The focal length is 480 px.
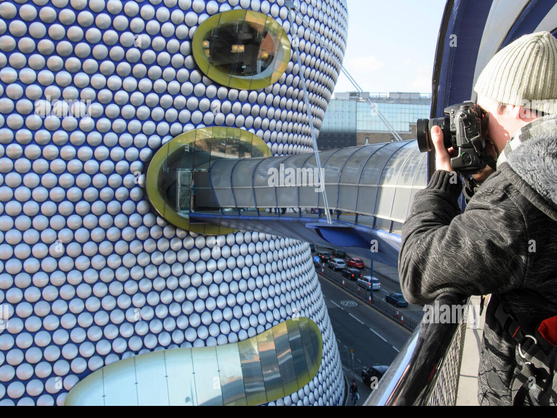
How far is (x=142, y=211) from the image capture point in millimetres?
9560

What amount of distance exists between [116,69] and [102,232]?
10.1 feet

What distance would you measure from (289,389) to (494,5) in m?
8.60

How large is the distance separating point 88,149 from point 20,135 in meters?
1.11

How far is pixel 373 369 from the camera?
46.4ft

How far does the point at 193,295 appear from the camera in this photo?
9.95 metres

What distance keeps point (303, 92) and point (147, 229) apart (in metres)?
5.00

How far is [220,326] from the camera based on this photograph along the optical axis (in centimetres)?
1012

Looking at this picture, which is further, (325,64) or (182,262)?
(325,64)

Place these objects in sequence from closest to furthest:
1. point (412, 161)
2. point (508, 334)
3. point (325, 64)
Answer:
1. point (508, 334)
2. point (412, 161)
3. point (325, 64)

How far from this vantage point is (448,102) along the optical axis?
4928mm

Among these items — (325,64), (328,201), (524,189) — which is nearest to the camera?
(524,189)

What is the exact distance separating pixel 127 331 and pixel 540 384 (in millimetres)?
8986

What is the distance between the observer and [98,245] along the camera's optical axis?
30.1 ft

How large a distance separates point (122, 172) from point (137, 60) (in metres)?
2.14

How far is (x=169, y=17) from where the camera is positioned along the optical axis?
930 cm

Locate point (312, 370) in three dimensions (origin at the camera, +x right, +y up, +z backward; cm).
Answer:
(79, -376, -1125)

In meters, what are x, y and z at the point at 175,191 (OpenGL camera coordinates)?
(-2.07, 0.35, -9.82)

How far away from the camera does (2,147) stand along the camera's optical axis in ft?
27.9

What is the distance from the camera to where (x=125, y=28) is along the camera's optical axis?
29.5ft

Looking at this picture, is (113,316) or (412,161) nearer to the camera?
(412,161)

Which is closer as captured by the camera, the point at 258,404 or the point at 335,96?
the point at 258,404

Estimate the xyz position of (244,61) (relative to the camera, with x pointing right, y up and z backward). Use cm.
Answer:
(-72, 315, -1031)
